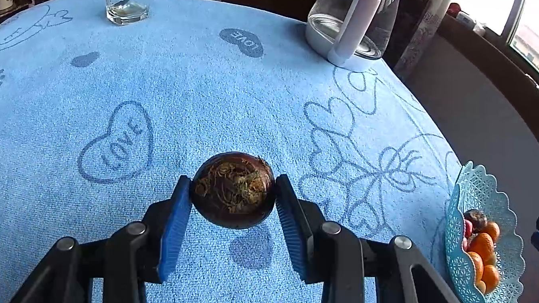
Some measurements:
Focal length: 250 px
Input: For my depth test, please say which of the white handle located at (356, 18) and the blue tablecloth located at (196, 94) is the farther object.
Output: white handle
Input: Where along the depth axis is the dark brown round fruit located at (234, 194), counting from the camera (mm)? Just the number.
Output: 106
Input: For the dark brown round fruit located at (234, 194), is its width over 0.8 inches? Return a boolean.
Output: true
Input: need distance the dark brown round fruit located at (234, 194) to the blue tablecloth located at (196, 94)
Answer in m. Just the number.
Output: 0.147
